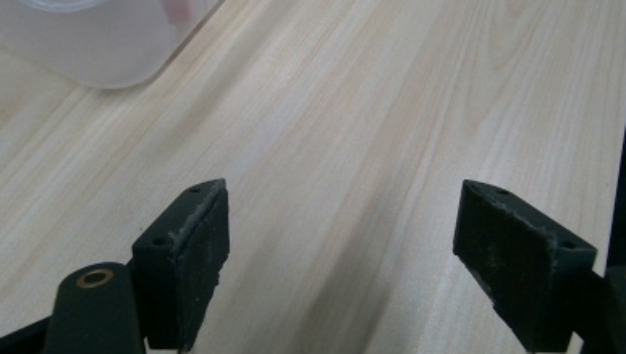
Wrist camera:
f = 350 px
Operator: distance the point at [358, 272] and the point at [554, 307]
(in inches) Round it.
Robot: It comes to 3 inches.
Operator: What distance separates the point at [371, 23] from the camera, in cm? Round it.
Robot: Roughly 18 centimetres from the viewpoint.
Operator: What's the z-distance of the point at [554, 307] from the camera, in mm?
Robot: The point at [554, 307] sits about 67 millimetres away.
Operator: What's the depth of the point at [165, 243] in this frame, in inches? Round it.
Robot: That's 3 inches.
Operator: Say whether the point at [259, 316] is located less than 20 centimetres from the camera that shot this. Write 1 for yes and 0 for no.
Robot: 1
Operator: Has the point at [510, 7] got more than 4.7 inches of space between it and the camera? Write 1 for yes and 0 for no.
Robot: 1
